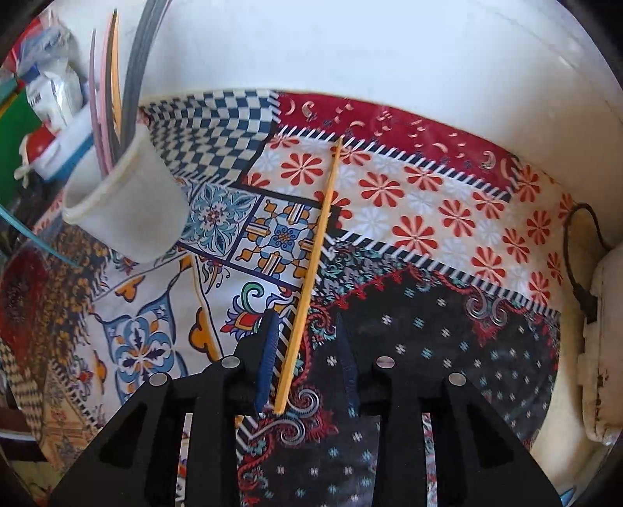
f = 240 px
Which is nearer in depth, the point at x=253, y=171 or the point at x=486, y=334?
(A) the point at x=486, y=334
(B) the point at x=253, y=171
A
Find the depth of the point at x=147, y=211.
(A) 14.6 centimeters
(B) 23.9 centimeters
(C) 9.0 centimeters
A
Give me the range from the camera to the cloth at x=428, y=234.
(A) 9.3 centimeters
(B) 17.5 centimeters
B
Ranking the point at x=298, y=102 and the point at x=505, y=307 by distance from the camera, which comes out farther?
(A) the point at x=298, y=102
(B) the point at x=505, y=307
A
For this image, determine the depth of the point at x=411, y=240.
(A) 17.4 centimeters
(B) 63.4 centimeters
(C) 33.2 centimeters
A
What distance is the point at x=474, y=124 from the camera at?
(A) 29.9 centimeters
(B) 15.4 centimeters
B
